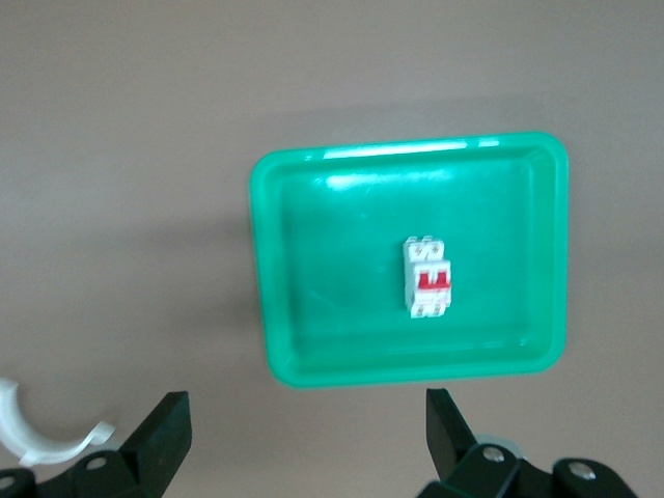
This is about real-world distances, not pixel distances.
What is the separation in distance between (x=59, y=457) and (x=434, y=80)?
623mm

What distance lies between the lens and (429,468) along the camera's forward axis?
501 mm

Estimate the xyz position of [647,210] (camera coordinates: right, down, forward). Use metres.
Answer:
(0.353, -0.046, 0.448)

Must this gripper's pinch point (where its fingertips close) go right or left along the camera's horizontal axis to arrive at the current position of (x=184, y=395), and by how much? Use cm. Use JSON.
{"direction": "left", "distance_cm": 4.3}

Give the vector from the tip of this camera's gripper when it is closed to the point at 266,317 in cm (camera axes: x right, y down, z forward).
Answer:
(-6.5, 1.5, 28.4)

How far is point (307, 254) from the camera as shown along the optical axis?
1.511 feet

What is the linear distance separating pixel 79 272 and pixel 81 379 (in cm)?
13.4

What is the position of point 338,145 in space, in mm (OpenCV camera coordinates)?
(5, -115, 440)

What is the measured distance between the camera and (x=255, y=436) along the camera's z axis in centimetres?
49.7

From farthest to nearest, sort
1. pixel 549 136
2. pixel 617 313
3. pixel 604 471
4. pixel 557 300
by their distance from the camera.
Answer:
1. pixel 617 313
2. pixel 557 300
3. pixel 549 136
4. pixel 604 471

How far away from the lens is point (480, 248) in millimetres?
457

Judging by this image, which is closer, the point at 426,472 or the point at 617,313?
the point at 617,313

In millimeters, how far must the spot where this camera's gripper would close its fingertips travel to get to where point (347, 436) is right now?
374

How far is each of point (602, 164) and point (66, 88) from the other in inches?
23.38

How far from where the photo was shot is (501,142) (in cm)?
41.1

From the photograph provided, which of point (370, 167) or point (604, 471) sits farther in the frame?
point (370, 167)

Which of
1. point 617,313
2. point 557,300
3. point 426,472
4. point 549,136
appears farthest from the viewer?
point 426,472

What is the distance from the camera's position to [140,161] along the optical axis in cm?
44.5

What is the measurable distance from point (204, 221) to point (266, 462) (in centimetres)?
30.9

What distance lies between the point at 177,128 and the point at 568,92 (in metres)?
0.425

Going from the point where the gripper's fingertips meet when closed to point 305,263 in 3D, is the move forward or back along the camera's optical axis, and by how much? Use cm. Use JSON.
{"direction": "forward", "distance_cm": 29.8}

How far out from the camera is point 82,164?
17.57 inches

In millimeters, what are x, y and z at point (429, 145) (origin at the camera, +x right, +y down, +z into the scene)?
(97, -108, 413)

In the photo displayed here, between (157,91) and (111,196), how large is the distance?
0.128m

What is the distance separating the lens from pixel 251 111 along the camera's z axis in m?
0.436

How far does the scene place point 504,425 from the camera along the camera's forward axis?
0.491 m

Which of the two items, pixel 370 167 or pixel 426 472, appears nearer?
pixel 370 167
